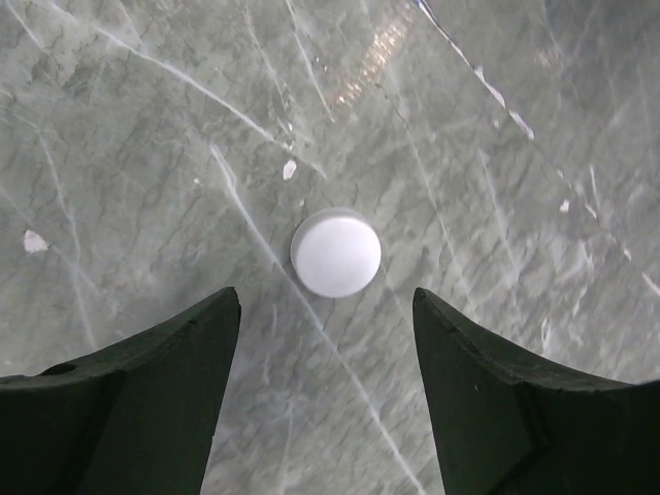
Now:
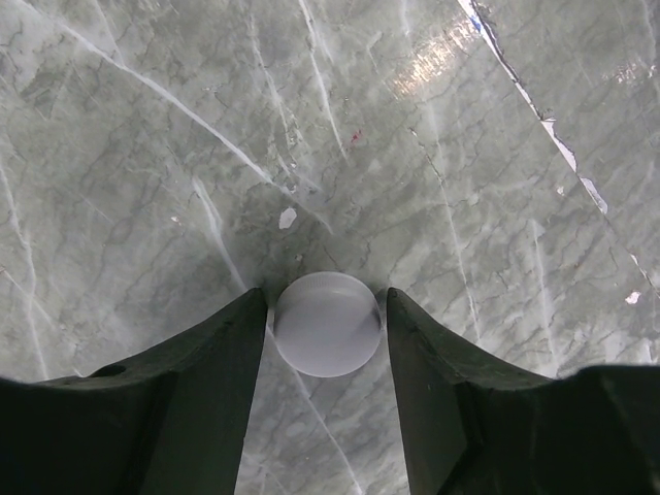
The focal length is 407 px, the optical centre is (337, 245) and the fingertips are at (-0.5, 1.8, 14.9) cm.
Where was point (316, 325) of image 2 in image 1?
[324, 254]
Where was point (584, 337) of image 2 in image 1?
[534, 244]
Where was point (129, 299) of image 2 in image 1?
[162, 258]
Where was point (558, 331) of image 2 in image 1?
[513, 242]
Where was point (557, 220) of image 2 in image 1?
[498, 148]
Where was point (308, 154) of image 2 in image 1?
[301, 114]
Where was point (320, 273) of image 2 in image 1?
[320, 214]
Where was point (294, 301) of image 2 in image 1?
[304, 237]
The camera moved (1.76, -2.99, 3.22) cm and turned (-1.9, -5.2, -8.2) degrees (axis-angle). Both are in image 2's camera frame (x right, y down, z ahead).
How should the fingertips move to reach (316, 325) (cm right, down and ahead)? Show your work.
Match in image 1: (324, 254)
Lens distortion: small
With the camera's turn undone = (324, 254) rotated by (1.9, 5.2, 8.2) degrees = (361, 241)
Disparity in y = 241 − 325 = -84 px
Pixels from centre = 241 − 245 = -4 px
Depth = (focal length × move down − pixels from centre × move ahead) / disparity = (407 × (-2.99) − (-4) × 3.22) / (-84) = (-1216.93 − (-12.88)) / (-84) = -1204.05 / (-84) = 14.3 cm
Right of the camera = (x − centre x) × depth / focal length = (316 − 337) × 14.3 / 407 = -0.7 cm
Down from the camera = (y − centre y) × depth / focal length = (325 − 245) × 14.3 / 407 = 2.8 cm
Offset = (right, down, depth) − fingertips = (-0.7, 2.8, 14.3) − (-0.5, 1.8, 14.9) = (-0.2, 1.0, -0.6) cm
Between the fingers? yes
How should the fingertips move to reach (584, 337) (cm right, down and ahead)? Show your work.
Match in image 1: (534, 244)
Lens distortion: small
With the camera's turn undone = (534, 244) rotated by (1.9, 5.2, 8.2) degrees = (581, 262)
Disparity in y = 262 − 337 = -75 px
Pixels from centre = 262 − 245 = 17 px
Depth = (focal length × move down − pixels from centre × move ahead) / disparity = (407 × (-2.99) − 17 × 3.22) / (-75) = (-1216.93 − 54.74) / (-75) = -1271.67 / (-75) = 17.0 cm
Right of the camera ≈ 10.5 cm
Down from the camera ≈ 3.9 cm
Offset = (right, down, depth) − fingertips = (10.5, 3.9, 17.0) − (-0.5, 1.8, 14.9) = (11.0, 2.1, 2.1) cm
Between the fingers? no
